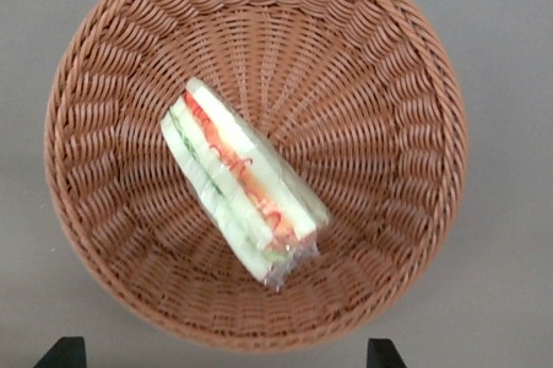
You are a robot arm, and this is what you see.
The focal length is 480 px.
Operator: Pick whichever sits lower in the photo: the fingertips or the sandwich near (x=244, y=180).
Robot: the fingertips
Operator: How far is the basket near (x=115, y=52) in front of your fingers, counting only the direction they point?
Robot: around 7.5 inches
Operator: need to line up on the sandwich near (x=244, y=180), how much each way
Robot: right 0.0 inches, up 1.5 inches
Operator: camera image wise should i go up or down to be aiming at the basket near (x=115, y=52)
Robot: up
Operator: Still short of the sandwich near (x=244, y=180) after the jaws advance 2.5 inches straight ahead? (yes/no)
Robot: yes
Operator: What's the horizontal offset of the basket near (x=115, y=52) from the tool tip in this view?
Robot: left 3.6 inches
